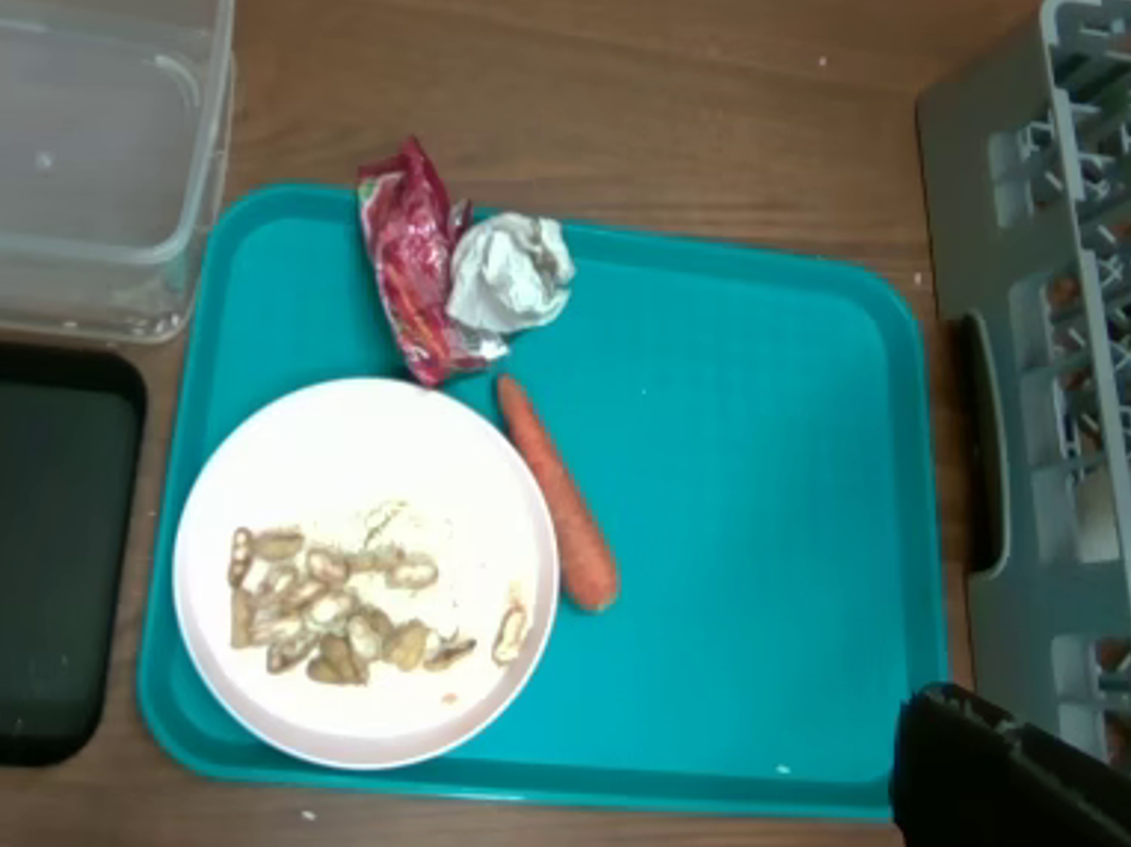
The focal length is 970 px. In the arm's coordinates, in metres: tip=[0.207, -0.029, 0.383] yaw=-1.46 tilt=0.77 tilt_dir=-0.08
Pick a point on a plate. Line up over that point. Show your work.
Plate: pixel (362, 451)
Spot straight below the gripper: (289, 688)
Error right in the image ≈ 0.031 m
Error up in the image ≈ 0.115 m
Image right, in the arm's axes = (cos(yaw), sin(yaw)) = (cos(-1.46), sin(-1.46)) = (0.111, -0.994)
Image up, in the arm's axes = (-sin(yaw), cos(yaw)) = (0.994, 0.111)
Move = error right × image right + error up × image up = 0.031 × (0.111, -0.994) + 0.115 × (0.994, 0.111) = (0.118, -0.018) m
Target = tip + move = (0.207, -0.029) + (0.118, -0.018) = (0.325, -0.047) m
Length of the move = √(0.118² + (-0.018)²) = 0.119 m
Lined up before the move (within 0.02 m)? 0.119 ≥ 0.02, so no
